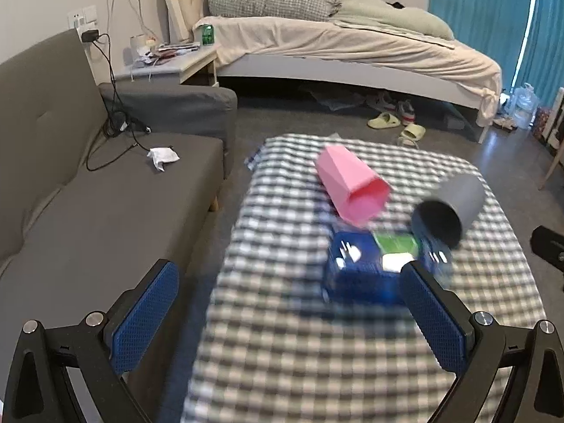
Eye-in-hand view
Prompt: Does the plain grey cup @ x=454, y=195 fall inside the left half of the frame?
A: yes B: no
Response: B

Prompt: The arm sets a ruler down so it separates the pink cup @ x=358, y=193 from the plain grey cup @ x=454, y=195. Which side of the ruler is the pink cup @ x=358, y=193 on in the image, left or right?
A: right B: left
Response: B

